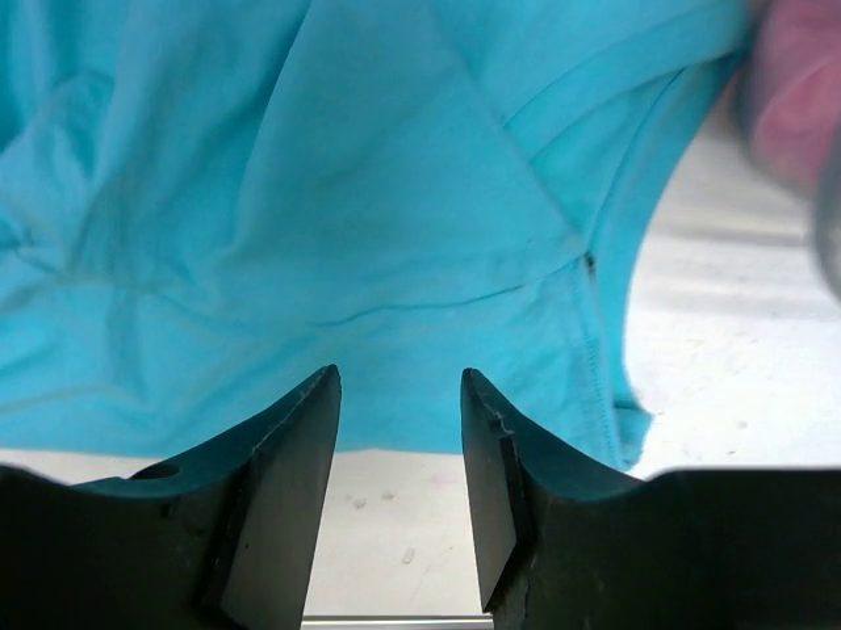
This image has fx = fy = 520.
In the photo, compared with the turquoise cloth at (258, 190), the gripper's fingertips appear lower.
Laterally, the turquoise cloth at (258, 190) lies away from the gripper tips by 5 centimeters left.
